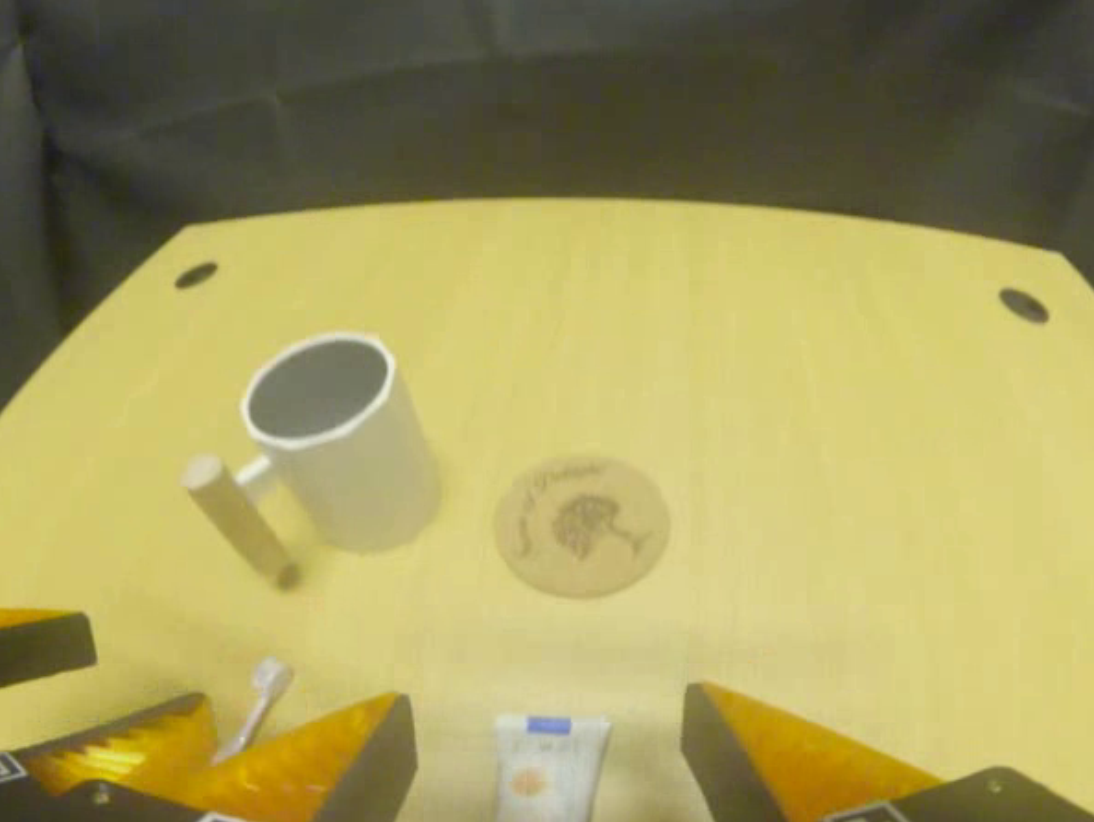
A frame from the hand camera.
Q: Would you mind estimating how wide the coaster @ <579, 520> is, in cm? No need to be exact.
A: 9 centimeters.
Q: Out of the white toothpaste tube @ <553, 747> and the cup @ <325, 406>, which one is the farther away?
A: The cup.
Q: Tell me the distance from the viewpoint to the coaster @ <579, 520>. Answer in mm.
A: 312 millimeters.
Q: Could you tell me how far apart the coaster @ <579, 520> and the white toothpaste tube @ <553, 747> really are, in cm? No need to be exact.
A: 14 centimeters.
